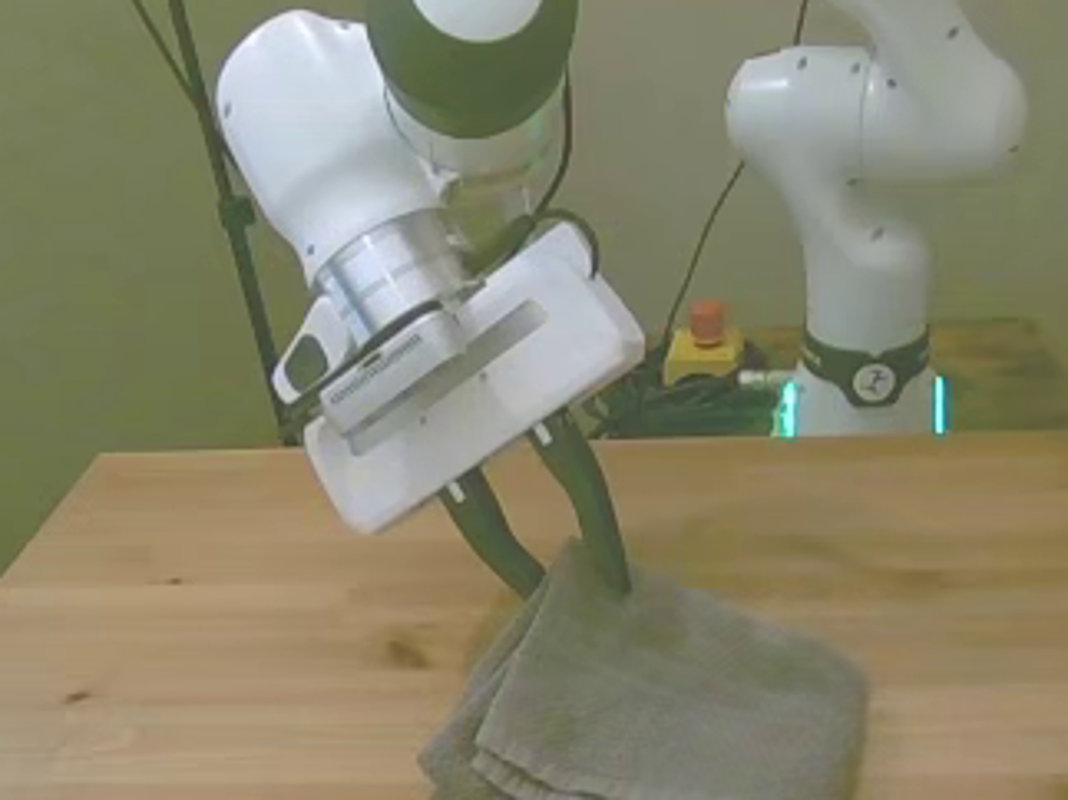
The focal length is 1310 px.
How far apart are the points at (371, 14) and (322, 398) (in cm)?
20.1
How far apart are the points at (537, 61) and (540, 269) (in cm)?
10.0
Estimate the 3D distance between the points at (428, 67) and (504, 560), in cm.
25.4
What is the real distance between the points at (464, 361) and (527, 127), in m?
0.12
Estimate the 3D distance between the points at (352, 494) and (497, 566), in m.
0.09
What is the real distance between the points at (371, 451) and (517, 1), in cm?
24.8
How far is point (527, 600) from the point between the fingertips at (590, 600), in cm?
3.4
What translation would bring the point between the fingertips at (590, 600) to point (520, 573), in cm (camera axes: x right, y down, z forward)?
-3.8, -1.4, -0.1
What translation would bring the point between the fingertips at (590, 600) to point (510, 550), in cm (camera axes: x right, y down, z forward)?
-4.3, -2.7, 0.2
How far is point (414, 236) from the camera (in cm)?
66.9
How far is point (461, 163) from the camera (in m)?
0.69
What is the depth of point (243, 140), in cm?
67.3
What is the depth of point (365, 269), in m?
0.66
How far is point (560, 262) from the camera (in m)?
0.66
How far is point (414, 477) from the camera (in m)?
0.71
